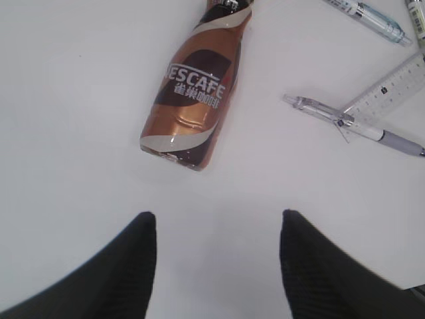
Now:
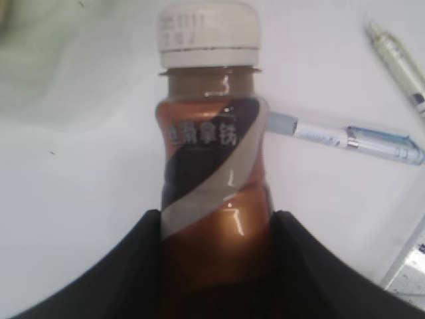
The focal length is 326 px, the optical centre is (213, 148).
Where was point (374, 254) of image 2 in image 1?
[349, 92]
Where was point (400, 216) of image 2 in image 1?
[374, 73]
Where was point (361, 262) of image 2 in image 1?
[340, 94]
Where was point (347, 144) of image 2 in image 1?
[356, 12]
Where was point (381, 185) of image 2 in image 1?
[369, 49]
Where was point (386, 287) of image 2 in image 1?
[351, 108]
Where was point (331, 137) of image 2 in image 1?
[347, 3]
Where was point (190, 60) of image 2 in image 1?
out of view
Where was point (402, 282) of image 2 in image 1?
[362, 109]
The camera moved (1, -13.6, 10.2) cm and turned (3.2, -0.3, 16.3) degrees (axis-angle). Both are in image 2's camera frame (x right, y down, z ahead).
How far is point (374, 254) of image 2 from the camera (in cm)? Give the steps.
Match in image 1: (349, 92)
Lens distortion: small
Corrected for the turn = (349, 92) rotated by (-3.2, 0.3, -16.3) degrees = (331, 75)
Disparity in y = 75 - 254 = -179 px
Pixels from centre = 75 - 148 = -73 px
Depth = (focal length × move down - pixels from centre × move ahead) / disparity = (326 × (-13.6) - (-73) × 10.2) / (-179) = (-4433.6 - (-744.6)) / (-179) = -3689 / (-179) = 20.6 cm
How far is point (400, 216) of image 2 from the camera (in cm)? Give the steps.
Match in image 1: (374, 73)
Lens distortion: small
Corrected for the turn = (374, 73) rotated by (-3.2, 0.3, -16.3) degrees = (349, 50)
Disparity in y = 50 - 216 = -166 px
Pixels from centre = 50 - 148 = -98 px
Depth = (focal length × move down - pixels from centre × move ahead) / disparity = (326 × (-13.6) - (-98) × 10.2) / (-166) = (-4433.6 - (-999.6)) / (-166) = -3434 / (-166) = 20.7 cm
